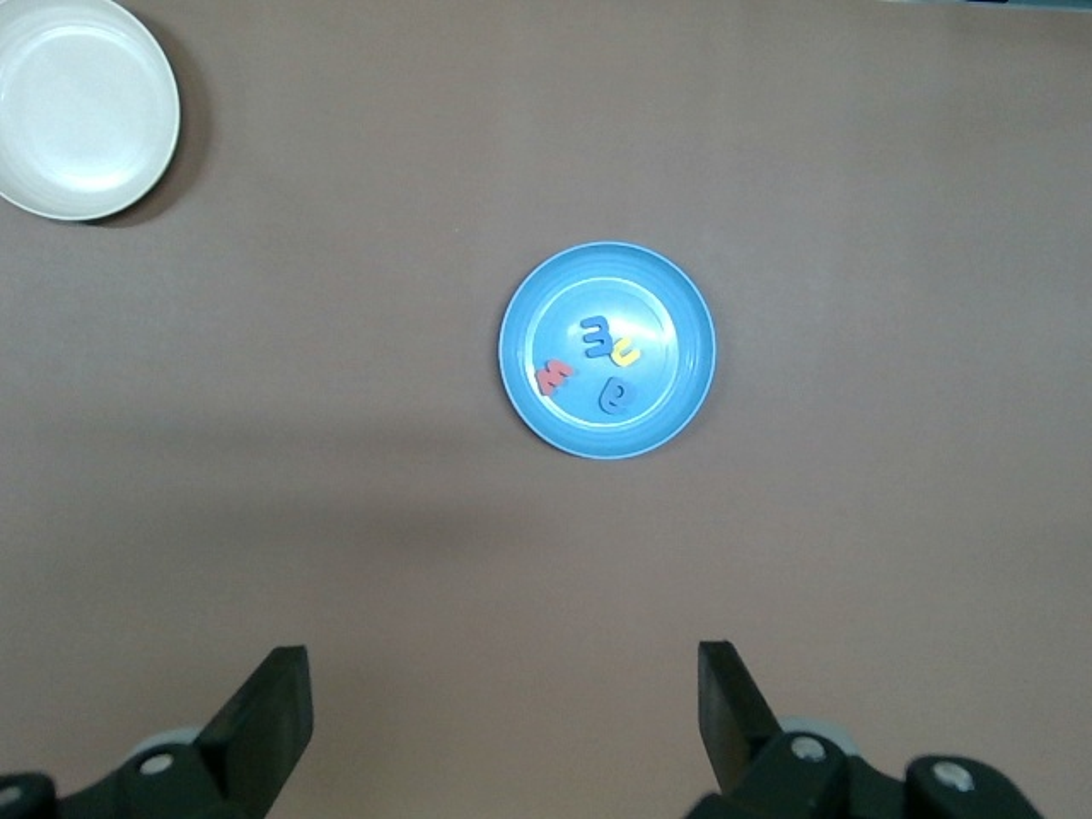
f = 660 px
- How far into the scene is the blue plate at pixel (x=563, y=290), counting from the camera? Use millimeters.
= 614
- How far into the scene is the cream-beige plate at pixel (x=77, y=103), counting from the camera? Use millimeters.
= 599
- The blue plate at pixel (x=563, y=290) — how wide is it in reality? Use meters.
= 0.197
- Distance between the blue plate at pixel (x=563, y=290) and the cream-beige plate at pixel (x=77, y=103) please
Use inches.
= 18.8
